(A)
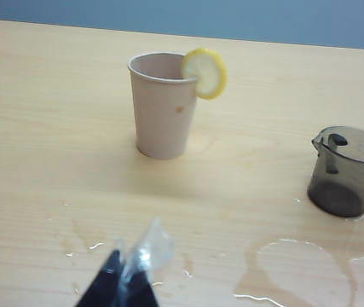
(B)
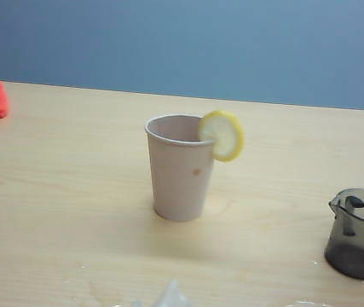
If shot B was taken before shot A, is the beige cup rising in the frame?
Yes
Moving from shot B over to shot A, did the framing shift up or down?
Down
